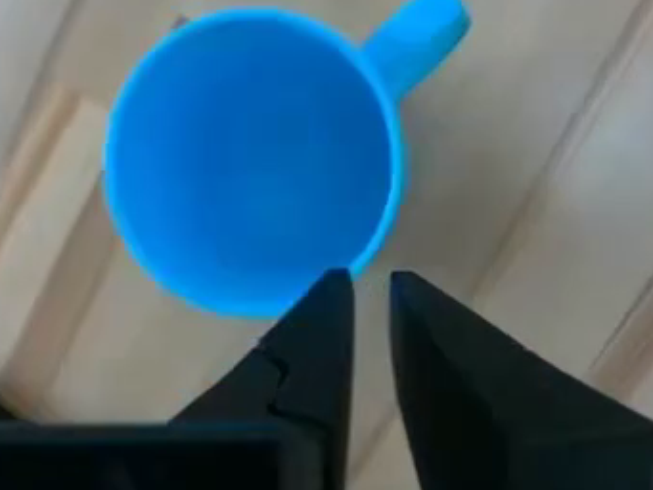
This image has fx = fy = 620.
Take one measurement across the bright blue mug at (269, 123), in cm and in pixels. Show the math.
Actual span: about 8.5 cm
Edges: (132, 70), (407, 177)
Span in pixels = sqrt((407 - 132)^2 + (177 - 70)^2) = 295 px
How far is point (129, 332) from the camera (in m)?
0.288
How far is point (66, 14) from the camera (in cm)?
28.7
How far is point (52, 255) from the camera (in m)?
0.292
